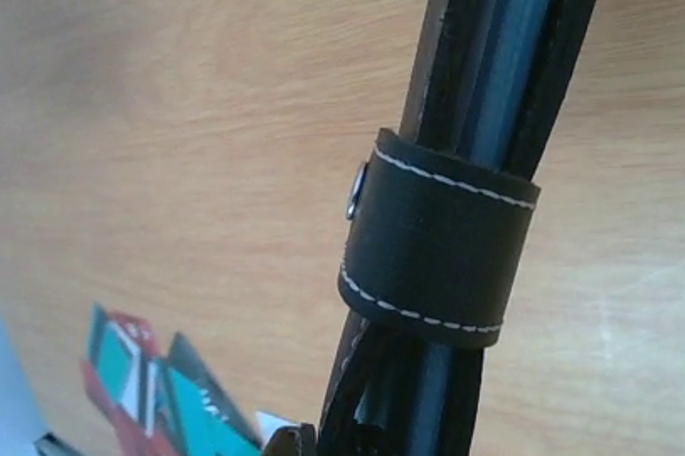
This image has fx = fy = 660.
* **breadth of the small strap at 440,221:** 21 mm
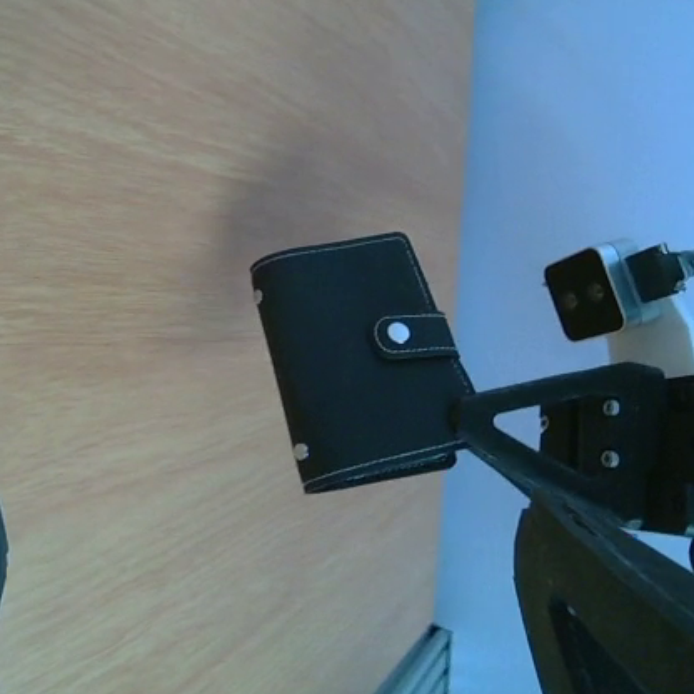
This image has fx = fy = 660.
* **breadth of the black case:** 77 mm
